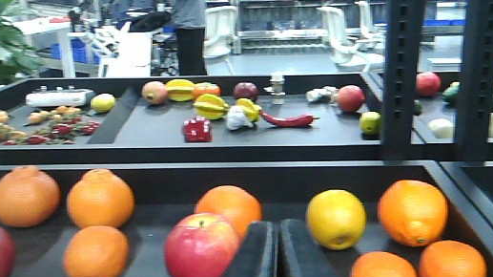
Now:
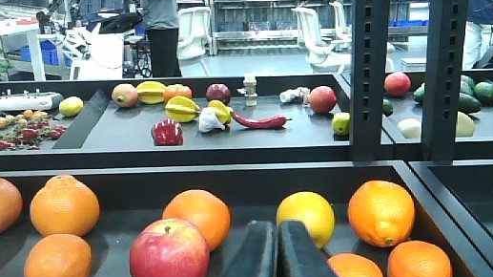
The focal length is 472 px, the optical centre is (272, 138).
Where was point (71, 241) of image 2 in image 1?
[108, 233]
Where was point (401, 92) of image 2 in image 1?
[431, 92]
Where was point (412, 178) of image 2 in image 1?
[444, 178]
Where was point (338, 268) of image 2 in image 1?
[370, 266]
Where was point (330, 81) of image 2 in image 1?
[357, 80]
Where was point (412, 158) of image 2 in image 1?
[443, 158]
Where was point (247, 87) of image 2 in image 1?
[274, 86]
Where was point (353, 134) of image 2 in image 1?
[384, 133]
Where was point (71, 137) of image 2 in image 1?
[103, 132]
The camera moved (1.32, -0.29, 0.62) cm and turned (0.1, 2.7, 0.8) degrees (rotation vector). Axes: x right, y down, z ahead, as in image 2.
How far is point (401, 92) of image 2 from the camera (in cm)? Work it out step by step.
Same point in image 1: (431, 92)
Lens distortion: small
Corrected for the turn = (431, 92) rotated by (-0.1, -2.7, -0.8) degrees = (406, 91)
Disparity in x = 406 - 401 = 5 px, too small to triangulate
Depth by eye: about 132.8 cm
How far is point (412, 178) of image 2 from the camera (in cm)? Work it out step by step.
Same point in image 1: (444, 178)
Lens distortion: small
Corrected for the turn = (444, 178) rotated by (-0.1, -2.7, -0.8) degrees = (420, 176)
Disparity in x = 420 - 412 = 8 px, too small to triangulate
Depth by eye: about 76.7 cm
